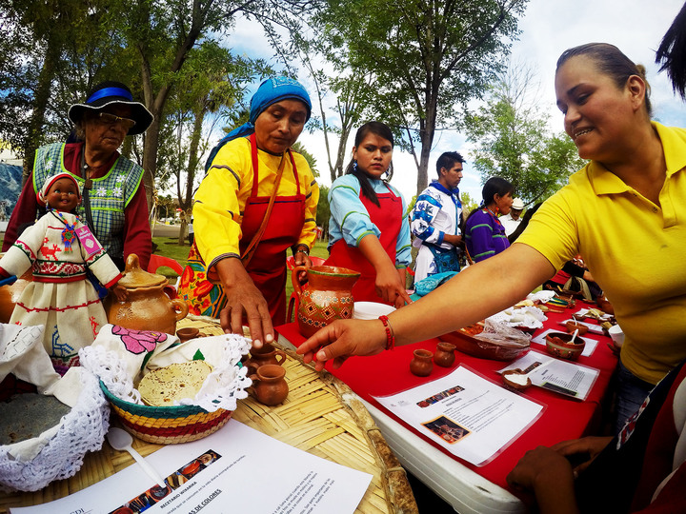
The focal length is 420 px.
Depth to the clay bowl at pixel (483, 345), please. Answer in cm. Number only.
108.3
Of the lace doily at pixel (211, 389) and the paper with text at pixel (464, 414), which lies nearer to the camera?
lace doily
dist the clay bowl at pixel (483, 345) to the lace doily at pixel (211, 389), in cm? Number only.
70.3
